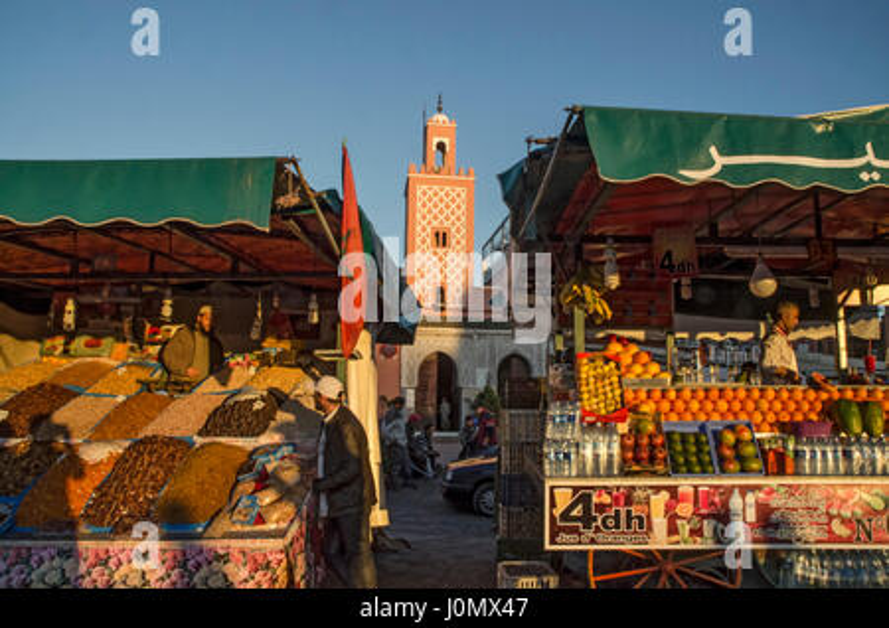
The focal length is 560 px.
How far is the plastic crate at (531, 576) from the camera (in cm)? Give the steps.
Opposite edges: (496, 574), (558, 574)
Physical span ≈ 40.4 cm
Span in the image = 558 − 496 = 62 px
Depth = focal length × physical span / span in the image = 560 × 40.4 / 62 = 364.9 cm
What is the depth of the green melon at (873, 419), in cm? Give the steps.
Opposite edges: (872, 401), (876, 438)
Physical span ≈ 25.5 cm
Span in the image = √((876 − 872)² + (438 − 401)²) = 37 px
Depth = focal length × physical span / span in the image = 560 × 25.5 / 37 = 385.9 cm
